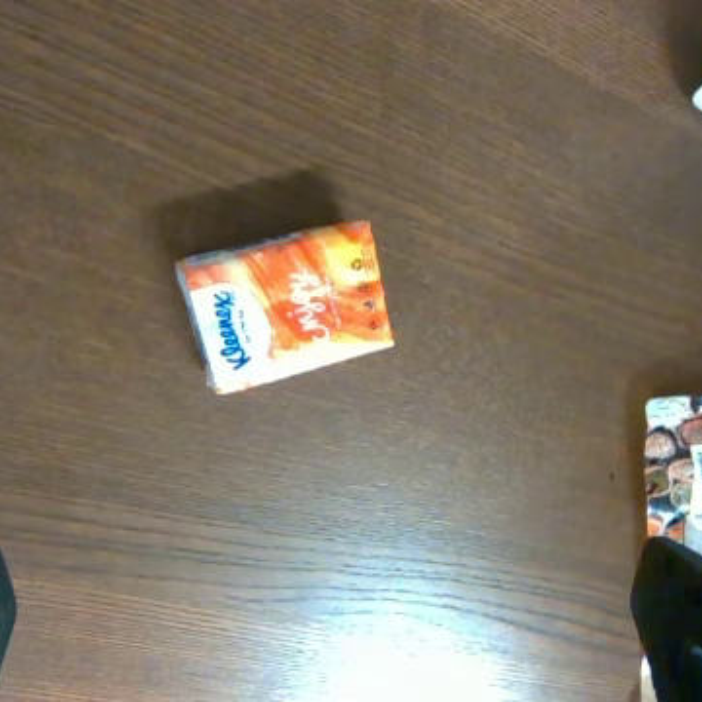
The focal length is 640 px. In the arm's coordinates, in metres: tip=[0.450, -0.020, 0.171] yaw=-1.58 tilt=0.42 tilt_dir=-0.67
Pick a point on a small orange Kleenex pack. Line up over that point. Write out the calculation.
Small orange Kleenex pack: pixel (283, 293)
Spot straight below the gripper: (219, 389)
Gap right in the picture ≈ 0.025 m
Gap up in the picture ≈ 0.036 m
Picture right, in the arm's axes = (cos(yaw), sin(yaw)) = (cos(-1.58), sin(-1.58)) = (-0.009, -1.000)
Picture up, in the arm's axes = (-sin(yaw), cos(yaw)) = (1.000, -0.009)
Move = gap right · picture right + gap up · picture up = 0.025 · (-0.009, -1.000) + 0.036 · (1.000, -0.009) = (0.036, -0.025) m
Goal = tip + move = (0.450, -0.020) + (0.036, -0.025) = (0.486, -0.045) m
Length of the move = √(0.036² + (-0.025)²) = 0.044 m
Lined up already (within 0.02 m)? 0.044 ≥ 0.02, so no
